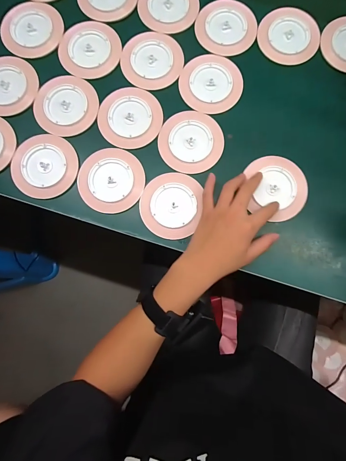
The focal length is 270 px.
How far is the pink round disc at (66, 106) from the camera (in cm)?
43.0
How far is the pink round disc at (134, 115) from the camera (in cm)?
42.6
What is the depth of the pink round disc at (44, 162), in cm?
41.5
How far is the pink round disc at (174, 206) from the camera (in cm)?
40.9
